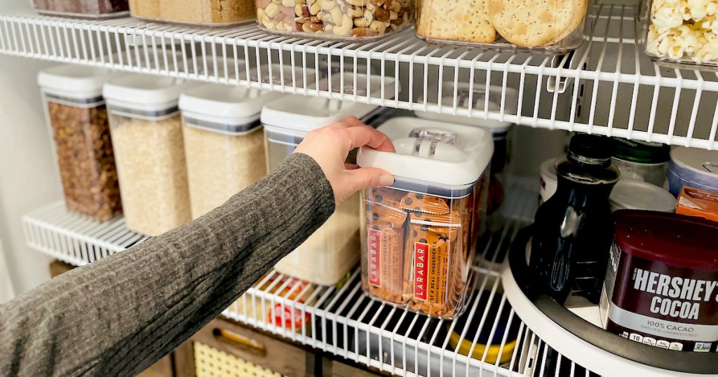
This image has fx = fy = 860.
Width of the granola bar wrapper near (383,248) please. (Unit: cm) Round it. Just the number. 5
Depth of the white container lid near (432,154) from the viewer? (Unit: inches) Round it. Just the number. 36
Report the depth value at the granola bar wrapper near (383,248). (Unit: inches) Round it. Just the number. 37
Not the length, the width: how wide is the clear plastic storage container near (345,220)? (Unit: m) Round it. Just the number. 0.10
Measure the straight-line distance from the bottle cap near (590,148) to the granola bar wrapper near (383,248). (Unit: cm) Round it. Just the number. 24
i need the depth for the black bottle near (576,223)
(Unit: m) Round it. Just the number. 0.87
